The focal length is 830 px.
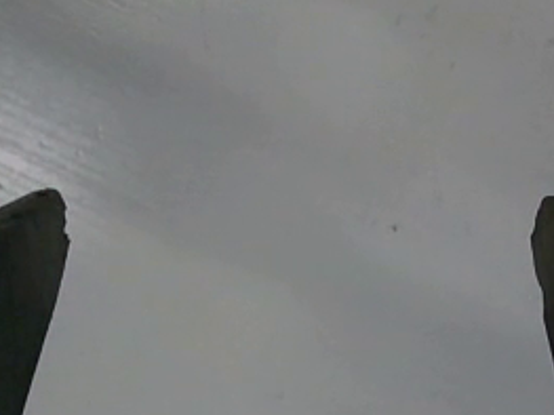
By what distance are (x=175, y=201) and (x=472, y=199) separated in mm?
122

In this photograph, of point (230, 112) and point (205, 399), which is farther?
point (205, 399)

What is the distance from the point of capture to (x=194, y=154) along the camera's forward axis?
0.340 meters

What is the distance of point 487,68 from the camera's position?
0.327m

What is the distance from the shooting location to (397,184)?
33.9 cm

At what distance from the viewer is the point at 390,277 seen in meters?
0.347

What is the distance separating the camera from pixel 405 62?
32.8cm

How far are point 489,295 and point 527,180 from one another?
51 mm

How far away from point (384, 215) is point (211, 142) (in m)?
0.077

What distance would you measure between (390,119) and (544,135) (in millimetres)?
63

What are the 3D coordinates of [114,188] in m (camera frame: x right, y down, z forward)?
(-0.066, -0.008, 0.345)

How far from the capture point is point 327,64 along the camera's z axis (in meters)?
0.330

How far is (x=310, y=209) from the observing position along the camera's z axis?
1.124ft

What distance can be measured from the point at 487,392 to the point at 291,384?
3.26 inches

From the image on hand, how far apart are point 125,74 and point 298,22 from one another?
7.3 cm

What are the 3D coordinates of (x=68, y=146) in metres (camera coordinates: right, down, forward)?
(-0.085, -0.025, 0.342)

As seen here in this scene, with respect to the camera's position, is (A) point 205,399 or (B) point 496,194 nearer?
(B) point 496,194

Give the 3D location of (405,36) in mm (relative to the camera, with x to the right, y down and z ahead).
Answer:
(52, -69, 326)

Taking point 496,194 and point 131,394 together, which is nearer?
point 496,194

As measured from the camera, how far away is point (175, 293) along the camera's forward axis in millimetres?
353

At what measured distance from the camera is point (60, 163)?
34.4 cm
